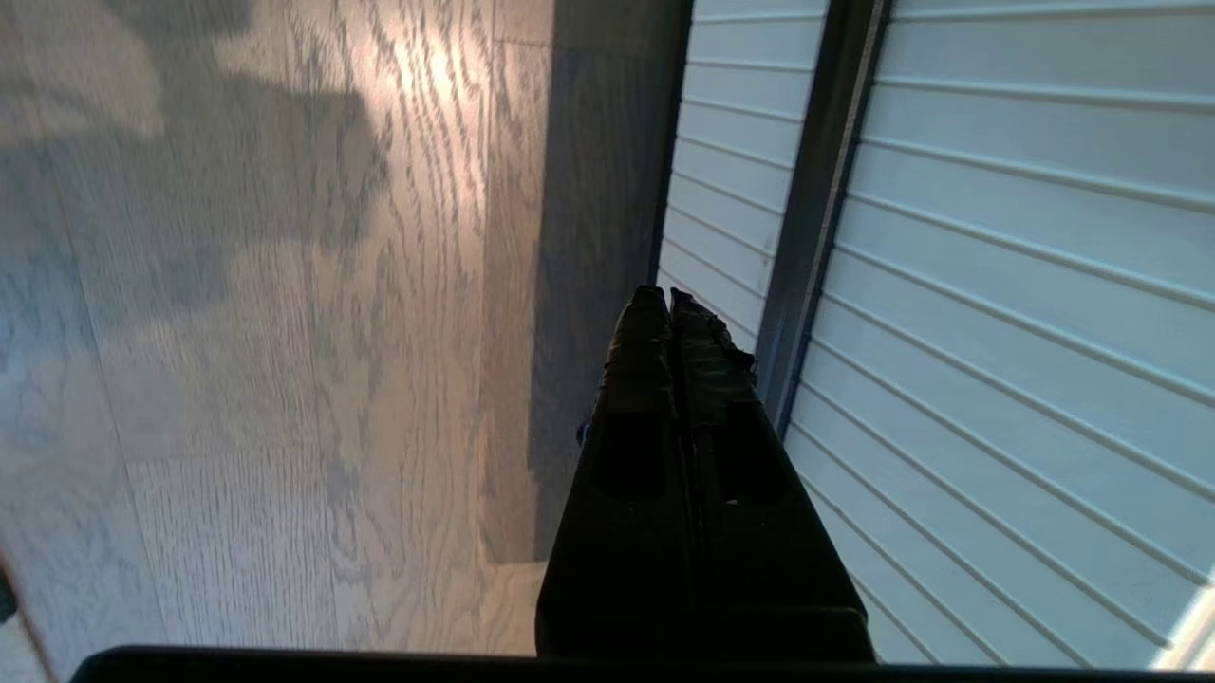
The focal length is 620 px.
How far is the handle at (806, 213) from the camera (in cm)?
26.9
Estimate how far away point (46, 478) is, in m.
0.43
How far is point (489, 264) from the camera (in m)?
0.49
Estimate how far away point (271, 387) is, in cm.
46.4
